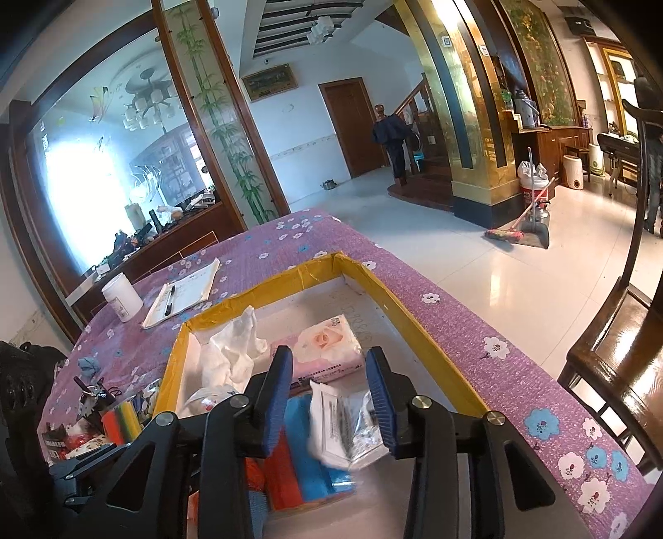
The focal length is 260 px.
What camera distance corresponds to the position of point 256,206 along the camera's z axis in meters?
1.336

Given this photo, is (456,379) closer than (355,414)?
Yes

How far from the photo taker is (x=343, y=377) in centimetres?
19.8

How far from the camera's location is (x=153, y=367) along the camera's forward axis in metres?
0.306

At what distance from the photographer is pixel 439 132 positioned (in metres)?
2.624

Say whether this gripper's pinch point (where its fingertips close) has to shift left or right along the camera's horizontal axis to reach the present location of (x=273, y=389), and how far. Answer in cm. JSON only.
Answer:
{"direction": "left", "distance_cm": 2.0}

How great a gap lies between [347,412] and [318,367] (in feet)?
0.150

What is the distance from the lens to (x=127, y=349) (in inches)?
14.92

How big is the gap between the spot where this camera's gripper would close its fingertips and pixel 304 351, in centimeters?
8.0

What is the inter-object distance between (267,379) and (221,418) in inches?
1.01

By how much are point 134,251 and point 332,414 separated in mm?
1405

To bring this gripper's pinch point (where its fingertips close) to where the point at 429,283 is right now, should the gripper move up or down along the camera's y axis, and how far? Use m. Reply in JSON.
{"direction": "up", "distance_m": 0.040}

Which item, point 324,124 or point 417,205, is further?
point 324,124

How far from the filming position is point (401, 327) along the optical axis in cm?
19.5

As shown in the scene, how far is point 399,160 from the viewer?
2762 mm

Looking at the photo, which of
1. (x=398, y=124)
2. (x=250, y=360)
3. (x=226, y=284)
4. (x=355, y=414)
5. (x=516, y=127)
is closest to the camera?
(x=355, y=414)

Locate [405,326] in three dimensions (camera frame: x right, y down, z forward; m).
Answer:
(0.060, 0.030, 0.185)

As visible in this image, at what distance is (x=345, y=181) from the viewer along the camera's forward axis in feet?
14.964

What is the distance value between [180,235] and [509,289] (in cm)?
175.5

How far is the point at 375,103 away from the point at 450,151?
11.304 ft

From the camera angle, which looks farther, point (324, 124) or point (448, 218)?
point (324, 124)

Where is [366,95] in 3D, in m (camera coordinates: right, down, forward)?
(0.778, -3.751, 3.924)

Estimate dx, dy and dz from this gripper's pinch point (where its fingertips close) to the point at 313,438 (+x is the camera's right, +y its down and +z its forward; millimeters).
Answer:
(-10, 55, 4)

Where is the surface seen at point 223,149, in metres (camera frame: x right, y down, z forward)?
(-0.554, -0.729, 1.134)

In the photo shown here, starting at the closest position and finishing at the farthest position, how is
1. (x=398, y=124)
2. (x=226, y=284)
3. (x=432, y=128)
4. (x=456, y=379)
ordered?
(x=456, y=379)
(x=226, y=284)
(x=398, y=124)
(x=432, y=128)

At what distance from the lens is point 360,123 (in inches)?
164.45

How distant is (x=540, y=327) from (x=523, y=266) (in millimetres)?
518
